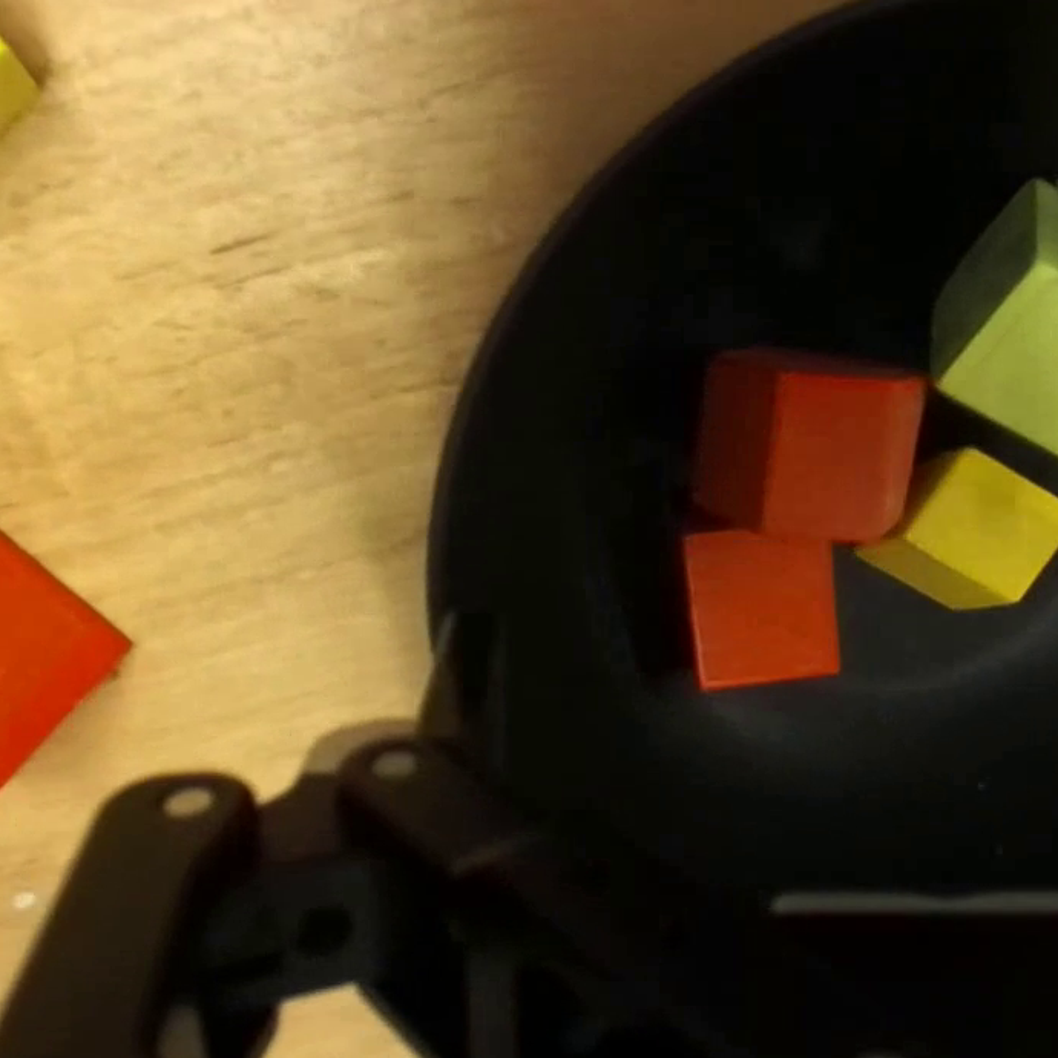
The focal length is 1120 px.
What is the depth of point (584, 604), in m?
0.215
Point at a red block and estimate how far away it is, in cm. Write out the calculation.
Location: (804, 454)
Edges: (699, 430), (913, 462)
Size in pixels = √((913 - 699)² + (462 - 430)²) = 216 px
Real size ≈ 3.7 cm
Depth = focal length × real size / size in pixels = 1120 × 3.7 / 216 = 19.2 cm
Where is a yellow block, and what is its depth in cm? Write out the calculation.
Location: (982, 534)
Edges: (929, 596), (1009, 470)
Size in pixels = √((1009 - 929)² + (596 - 470)²) = 149 px
Real size ≈ 2.9 cm
Depth = focal length × real size / size in pixels = 1120 × 2.9 / 149 = 21.8 cm
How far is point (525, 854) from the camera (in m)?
0.092
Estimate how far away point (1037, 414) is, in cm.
18.1
